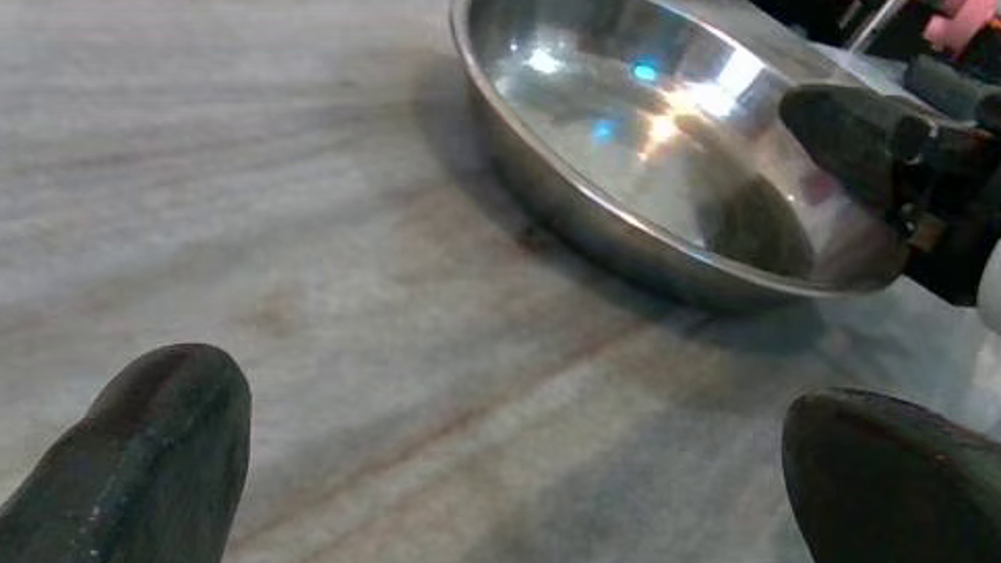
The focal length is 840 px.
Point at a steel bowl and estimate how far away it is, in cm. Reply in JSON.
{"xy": [635, 133], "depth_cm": 30.6}
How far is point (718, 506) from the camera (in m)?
0.188
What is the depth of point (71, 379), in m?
0.137
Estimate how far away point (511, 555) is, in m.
0.151
